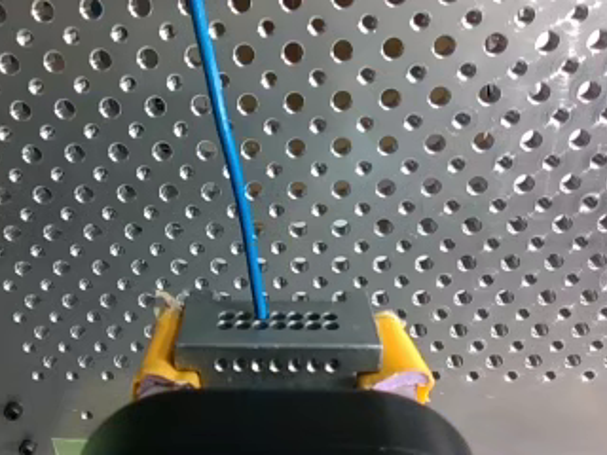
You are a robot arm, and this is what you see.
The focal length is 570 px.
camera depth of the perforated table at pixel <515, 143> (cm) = 24.2
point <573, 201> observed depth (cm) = 25.3
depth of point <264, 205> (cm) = 25.7
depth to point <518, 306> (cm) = 27.6
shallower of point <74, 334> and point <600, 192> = point <600, 192>
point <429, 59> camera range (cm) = 22.8
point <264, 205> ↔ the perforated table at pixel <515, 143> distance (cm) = 10.8
